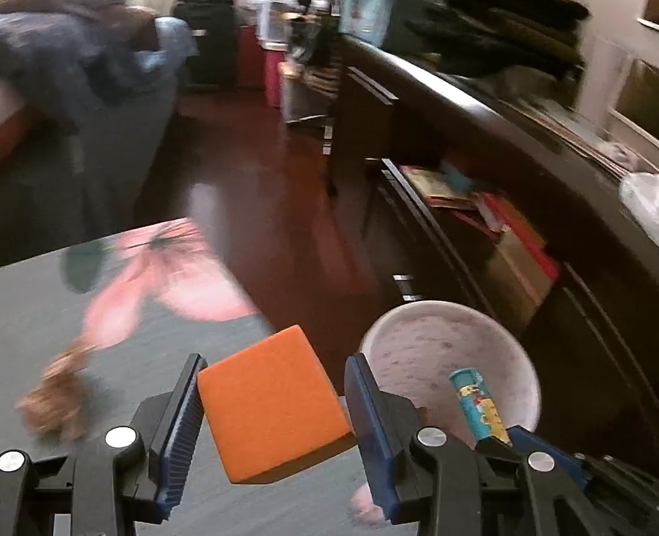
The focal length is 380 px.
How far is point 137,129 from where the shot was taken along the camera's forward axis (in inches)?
36.87

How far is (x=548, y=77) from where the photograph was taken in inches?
23.17

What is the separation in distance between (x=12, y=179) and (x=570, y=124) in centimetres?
88.6

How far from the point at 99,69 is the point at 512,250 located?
0.85 metres

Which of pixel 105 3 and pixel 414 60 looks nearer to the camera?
pixel 105 3

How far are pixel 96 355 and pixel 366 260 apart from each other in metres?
0.95

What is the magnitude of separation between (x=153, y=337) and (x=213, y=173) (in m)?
1.42

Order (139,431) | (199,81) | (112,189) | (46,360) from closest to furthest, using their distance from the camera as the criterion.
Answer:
(139,431), (46,360), (112,189), (199,81)

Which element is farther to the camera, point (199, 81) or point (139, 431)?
point (199, 81)

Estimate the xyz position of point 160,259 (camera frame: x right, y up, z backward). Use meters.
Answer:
(-0.153, 0.008, -0.325)

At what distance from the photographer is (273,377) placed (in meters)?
0.10

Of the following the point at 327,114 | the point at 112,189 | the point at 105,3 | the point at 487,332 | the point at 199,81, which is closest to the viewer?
the point at 487,332

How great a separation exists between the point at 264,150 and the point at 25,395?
172.7 cm

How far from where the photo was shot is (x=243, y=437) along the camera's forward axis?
0.290ft

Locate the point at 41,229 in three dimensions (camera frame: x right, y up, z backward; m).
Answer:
(-0.406, 0.055, -0.430)

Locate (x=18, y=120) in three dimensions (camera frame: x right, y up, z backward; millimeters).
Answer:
(-404, 199, -354)

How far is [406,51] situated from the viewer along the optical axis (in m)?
0.83

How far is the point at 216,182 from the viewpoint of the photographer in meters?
1.50

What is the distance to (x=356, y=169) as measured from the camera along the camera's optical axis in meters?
1.16

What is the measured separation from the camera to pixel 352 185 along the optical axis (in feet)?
3.94

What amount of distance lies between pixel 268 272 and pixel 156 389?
3.048ft

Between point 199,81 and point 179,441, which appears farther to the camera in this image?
point 199,81

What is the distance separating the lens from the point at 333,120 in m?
1.35
